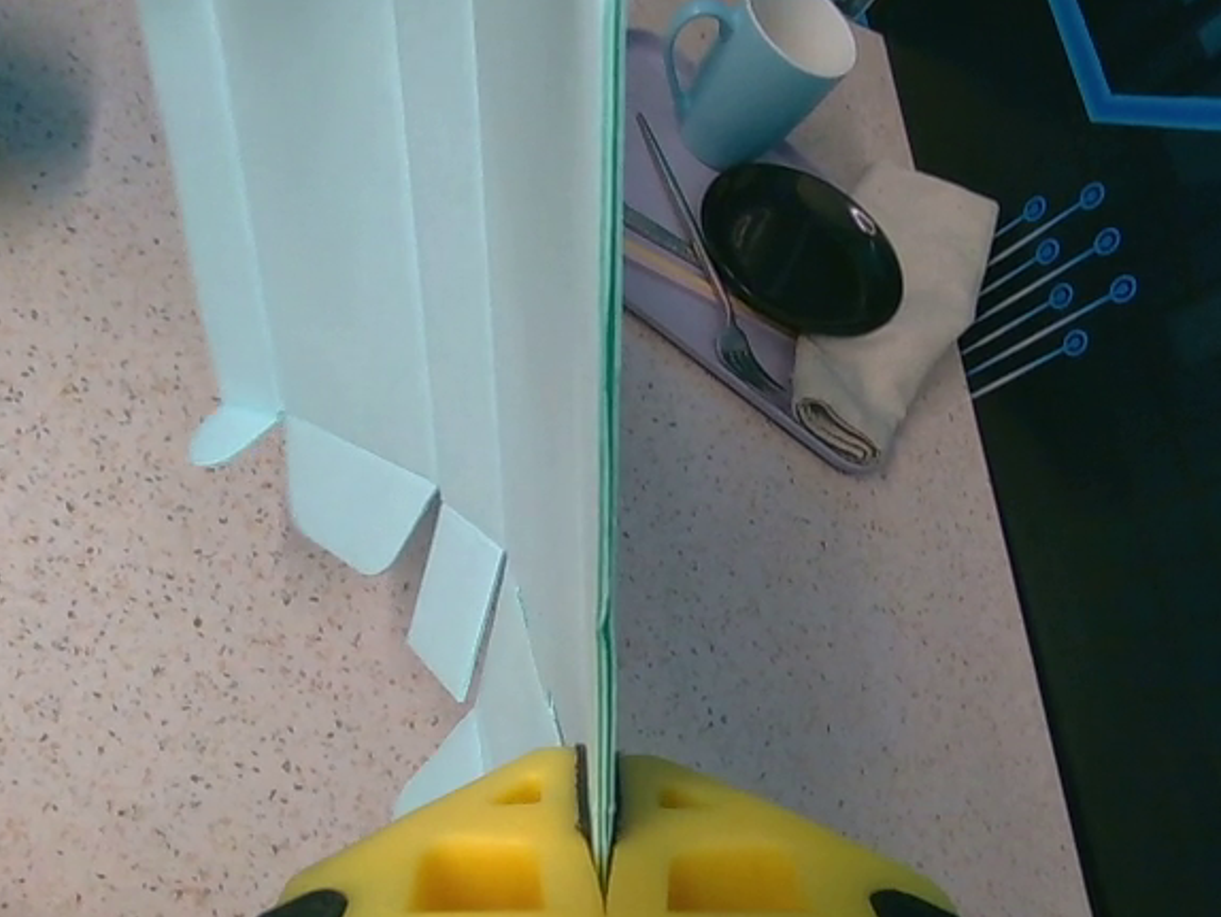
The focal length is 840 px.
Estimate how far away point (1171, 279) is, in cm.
50.6
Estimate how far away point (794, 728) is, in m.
0.46
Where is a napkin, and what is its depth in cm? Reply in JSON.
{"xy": [858, 386], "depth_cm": 53.2}
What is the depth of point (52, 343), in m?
0.36
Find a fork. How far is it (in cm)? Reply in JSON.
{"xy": [730, 343], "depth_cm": 52.7}
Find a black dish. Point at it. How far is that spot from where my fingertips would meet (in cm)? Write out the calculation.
Where the fingertips would meet: pixel (606, 801), depth ≈ 9.3 cm
Black dish: pixel (792, 243), depth ≈ 56.6 cm
Forward = object depth - fingertip depth = 56.6 - 9.3 = 47.3 cm
Right of the fingertips ≈ 13.3 cm
Down from the fingertips ≈ -20.4 cm
Total distance = √(forward² + right² + down²) = √(47.3² + 13.3² + (-20.4)²) = 53.2 cm
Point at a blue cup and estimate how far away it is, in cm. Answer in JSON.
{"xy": [783, 52], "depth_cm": 53.2}
